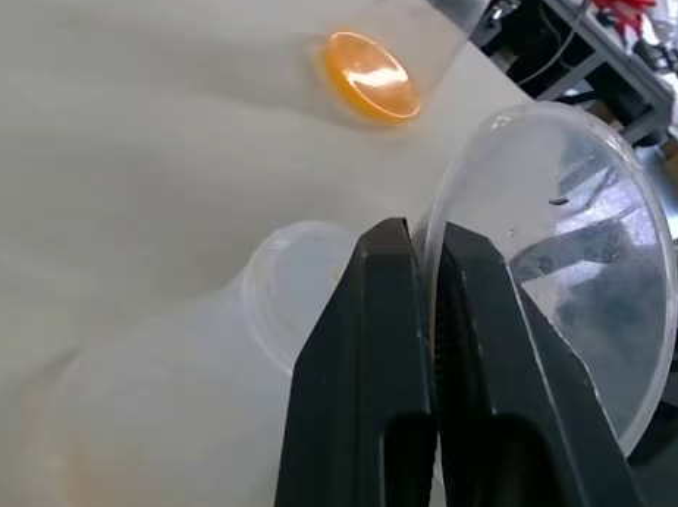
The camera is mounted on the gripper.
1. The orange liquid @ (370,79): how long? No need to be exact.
92 mm end to end.
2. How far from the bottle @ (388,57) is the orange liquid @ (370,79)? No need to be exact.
Approximately 31 mm.
